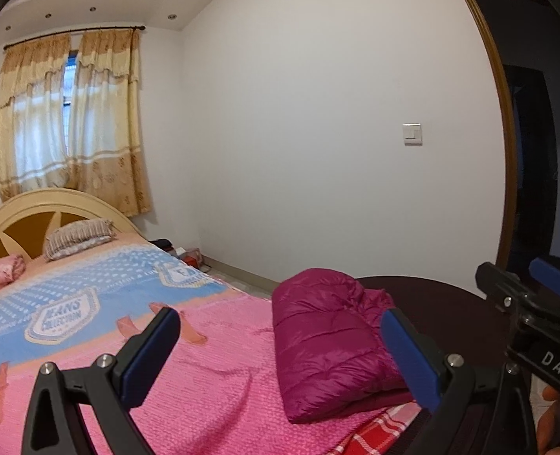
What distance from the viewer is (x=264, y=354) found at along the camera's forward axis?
17.09 inches

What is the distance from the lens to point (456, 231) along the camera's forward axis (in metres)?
0.899

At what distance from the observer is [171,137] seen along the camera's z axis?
2.104 meters

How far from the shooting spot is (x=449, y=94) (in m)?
0.764

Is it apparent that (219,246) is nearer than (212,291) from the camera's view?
No

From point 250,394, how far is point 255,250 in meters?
1.519

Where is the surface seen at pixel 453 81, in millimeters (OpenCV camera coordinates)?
(777, -675, 727)

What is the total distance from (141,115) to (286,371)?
2.396 meters

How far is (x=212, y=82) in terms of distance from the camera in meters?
1.746

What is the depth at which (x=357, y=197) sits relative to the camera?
1214 mm

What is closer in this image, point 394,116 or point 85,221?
point 394,116

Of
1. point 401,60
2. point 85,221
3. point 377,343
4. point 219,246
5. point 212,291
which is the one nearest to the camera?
point 377,343

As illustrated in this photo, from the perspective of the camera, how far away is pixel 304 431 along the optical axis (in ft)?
0.832

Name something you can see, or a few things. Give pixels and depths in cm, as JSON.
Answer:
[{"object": "magenta puffer jacket", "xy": [332, 342], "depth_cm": 35.2}, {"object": "pink blanket", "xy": [215, 385], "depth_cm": 35.2}]

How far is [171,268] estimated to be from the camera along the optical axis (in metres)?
0.934

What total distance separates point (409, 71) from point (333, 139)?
1.846 ft

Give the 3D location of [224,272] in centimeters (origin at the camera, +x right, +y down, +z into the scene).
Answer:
(-52.5, 42.5, 221.3)

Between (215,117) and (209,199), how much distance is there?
727 millimetres
